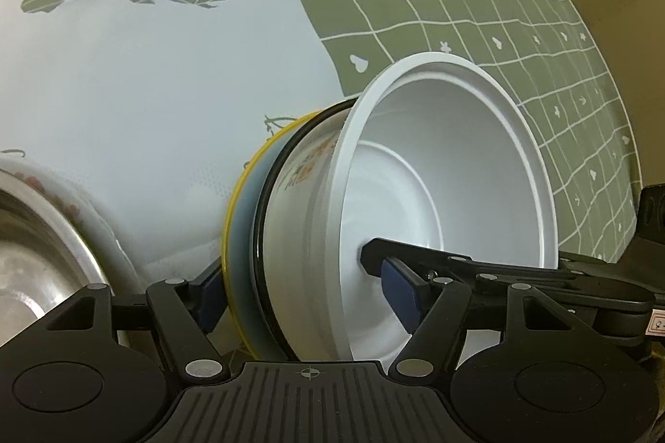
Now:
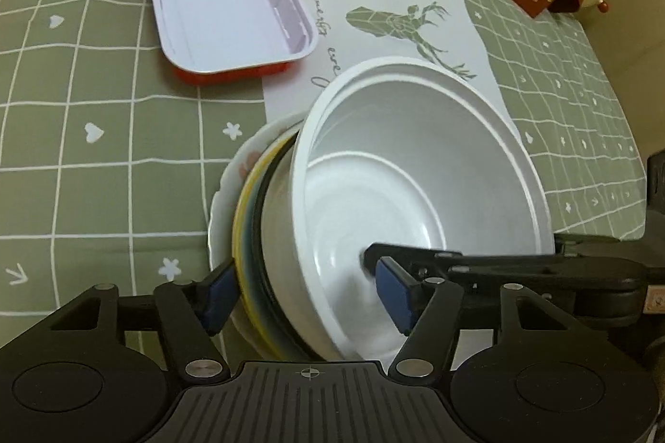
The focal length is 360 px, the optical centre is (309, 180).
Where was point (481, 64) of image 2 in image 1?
out of view
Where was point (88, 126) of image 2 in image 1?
out of view
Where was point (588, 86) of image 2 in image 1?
out of view
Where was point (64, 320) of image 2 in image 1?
on the gripper
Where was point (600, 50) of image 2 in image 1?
out of view
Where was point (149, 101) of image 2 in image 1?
out of view
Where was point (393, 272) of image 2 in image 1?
moved
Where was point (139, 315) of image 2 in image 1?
on the gripper
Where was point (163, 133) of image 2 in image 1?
out of view
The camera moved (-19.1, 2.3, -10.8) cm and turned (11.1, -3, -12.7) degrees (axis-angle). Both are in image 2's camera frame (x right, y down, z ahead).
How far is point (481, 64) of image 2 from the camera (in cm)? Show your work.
In image 1: out of view, so can't triangulate
Estimated depth ≈ 36.2 cm
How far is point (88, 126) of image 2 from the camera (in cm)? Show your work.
In image 1: out of view, so can't triangulate
Estimated depth ≈ 19.2 cm
